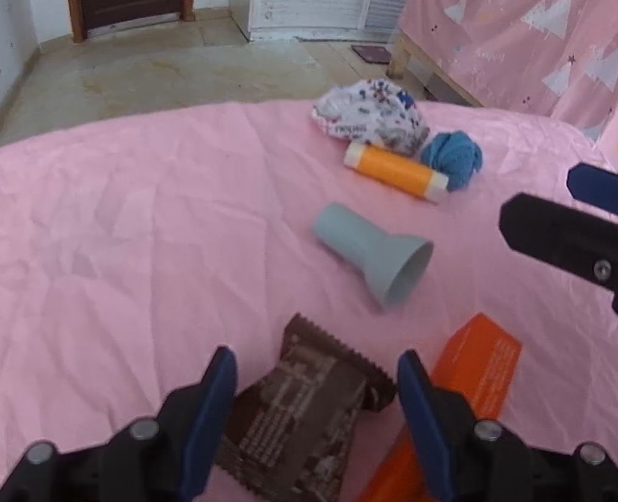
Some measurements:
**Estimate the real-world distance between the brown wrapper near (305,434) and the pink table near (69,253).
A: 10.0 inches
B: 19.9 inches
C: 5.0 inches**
C

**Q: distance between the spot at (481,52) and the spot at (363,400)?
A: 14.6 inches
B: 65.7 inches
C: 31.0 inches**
B

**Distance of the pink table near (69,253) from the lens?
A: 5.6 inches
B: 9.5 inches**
A

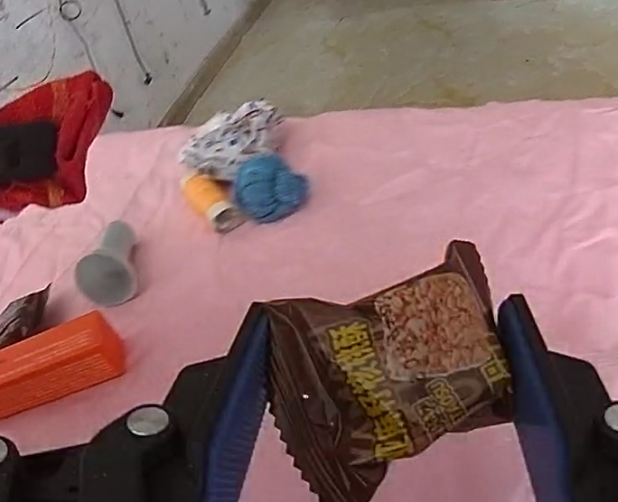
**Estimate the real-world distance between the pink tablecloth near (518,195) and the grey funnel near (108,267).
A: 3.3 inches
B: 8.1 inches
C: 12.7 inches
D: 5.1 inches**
B

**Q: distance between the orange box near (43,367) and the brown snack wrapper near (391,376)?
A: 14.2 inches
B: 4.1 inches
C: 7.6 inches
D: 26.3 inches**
C

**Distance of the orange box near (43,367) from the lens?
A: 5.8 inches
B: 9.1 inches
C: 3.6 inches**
B

